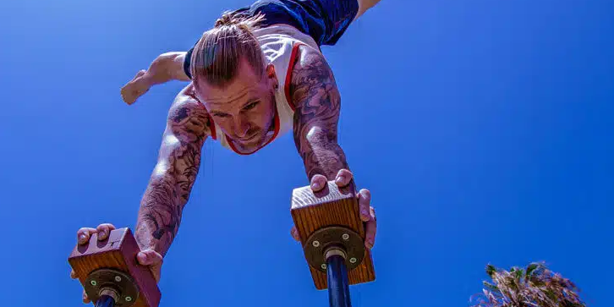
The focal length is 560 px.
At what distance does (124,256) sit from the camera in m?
2.17

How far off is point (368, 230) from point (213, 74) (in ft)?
4.35

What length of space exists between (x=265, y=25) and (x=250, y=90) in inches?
60.3

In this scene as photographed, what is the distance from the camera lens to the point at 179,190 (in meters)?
3.40

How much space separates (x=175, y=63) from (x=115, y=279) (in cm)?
398

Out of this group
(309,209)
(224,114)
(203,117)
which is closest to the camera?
(309,209)

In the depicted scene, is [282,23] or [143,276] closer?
[143,276]

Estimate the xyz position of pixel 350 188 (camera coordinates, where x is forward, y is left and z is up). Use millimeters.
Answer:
(2276, -169, -137)

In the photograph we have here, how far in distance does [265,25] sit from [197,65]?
61.8 inches

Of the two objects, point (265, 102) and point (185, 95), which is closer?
point (265, 102)

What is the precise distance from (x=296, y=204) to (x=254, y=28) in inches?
102

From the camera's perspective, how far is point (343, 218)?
2242 millimetres

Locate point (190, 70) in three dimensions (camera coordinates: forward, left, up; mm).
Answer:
(3371, 716, 510)

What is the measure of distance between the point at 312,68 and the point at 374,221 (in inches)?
63.0

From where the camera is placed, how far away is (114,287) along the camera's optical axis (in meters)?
2.23

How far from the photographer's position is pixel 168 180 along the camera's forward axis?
3.34 m

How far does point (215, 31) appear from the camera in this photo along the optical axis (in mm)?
3294

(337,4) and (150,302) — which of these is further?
(337,4)

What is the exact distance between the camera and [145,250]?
2.47 meters

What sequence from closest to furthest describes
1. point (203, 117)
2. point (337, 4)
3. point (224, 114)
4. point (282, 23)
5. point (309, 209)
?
point (309, 209), point (224, 114), point (203, 117), point (282, 23), point (337, 4)

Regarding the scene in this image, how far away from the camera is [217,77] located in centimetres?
313

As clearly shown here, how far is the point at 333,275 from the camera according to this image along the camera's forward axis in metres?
2.15

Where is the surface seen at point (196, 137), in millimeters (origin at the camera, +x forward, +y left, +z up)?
(3773, 758, 111)
